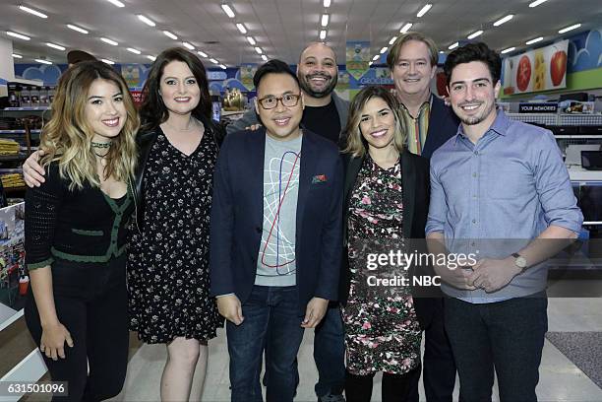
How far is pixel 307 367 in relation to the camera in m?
3.31

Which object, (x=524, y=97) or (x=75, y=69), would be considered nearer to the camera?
(x=75, y=69)

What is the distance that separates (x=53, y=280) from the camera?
193 cm

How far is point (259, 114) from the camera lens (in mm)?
1996

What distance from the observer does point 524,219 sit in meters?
1.79

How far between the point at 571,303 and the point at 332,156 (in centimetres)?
365

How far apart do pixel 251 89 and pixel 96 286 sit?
47.1 feet

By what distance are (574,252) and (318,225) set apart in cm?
472

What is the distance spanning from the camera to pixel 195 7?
11.9m

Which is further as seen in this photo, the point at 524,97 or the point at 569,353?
the point at 524,97

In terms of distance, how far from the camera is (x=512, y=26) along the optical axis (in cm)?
1455

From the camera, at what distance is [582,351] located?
11.6 ft

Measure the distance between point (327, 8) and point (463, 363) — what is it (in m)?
11.6

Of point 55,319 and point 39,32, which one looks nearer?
point 55,319

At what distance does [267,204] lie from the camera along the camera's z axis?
6.57ft

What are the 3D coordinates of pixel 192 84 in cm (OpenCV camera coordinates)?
(-47, -51, 213)

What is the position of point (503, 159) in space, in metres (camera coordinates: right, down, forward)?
(0.74, -0.15, 1.81)

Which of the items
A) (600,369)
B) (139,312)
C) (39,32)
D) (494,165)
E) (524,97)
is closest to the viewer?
(494,165)

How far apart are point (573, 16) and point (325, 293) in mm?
14350

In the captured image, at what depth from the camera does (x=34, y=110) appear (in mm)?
7000

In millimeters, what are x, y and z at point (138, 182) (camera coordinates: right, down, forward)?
(-674, -75, 2029)

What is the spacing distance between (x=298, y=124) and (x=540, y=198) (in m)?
0.98

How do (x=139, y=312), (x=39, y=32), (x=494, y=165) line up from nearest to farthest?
(x=494, y=165)
(x=139, y=312)
(x=39, y=32)
